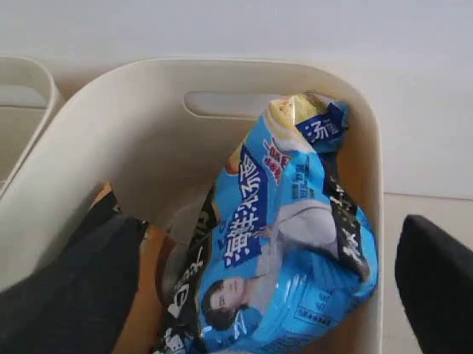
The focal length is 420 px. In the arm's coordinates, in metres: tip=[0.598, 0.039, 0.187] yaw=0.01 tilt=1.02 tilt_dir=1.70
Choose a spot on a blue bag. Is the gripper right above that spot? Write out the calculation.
Blue bag: pixel (281, 269)
Spot straight below the gripper: (288, 289)
Offset right in the picture ≈ -0.003 m
Offset up in the picture ≈ 0.008 m
Picture right, in the arm's axes = (cos(yaw), sin(yaw)) = (cos(0.01), sin(0.01)) = (1.000, 0.010)
Picture up, in the arm's axes = (-sin(yaw), cos(yaw)) = (-0.010, 1.000)
Move = offset right × picture right + offset up × picture up = -0.003 × (1.000, 0.010) + 0.008 × (-0.010, 1.000) = (-0.003, 0.008) m
New position = tip + move = (0.598, 0.039) + (-0.003, 0.008) = (0.595, 0.047) m
Distance to move = √((-0.003)² + 0.008²) = 0.009 m
Lined up (within 0.02 m)? 0.009 < 0.02, so yes
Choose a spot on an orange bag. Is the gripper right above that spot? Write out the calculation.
Orange bag: pixel (152, 287)
Spot straight below the gripper: (288, 289)
Offset right in the picture ≈ -0.084 m
Offset up in the picture ≈ 0.026 m
Picture right, in the arm's axes = (cos(yaw), sin(yaw)) = (cos(0.01), sin(0.01)) = (1.000, 0.010)
Picture up, in the arm's axes = (-sin(yaw), cos(yaw)) = (-0.010, 1.000)
Move = offset right × picture right + offset up × picture up = -0.084 × (1.000, 0.010) + 0.026 × (-0.010, 1.000) = (-0.084, 0.025) m
New position = tip + move = (0.598, 0.039) + (-0.084, 0.025) = (0.514, 0.064) m
Distance to move = √((-0.084)² + 0.025²) = 0.088 m
Lined up (within 0.02 m)? 0.088 ≥ 0.02, so no
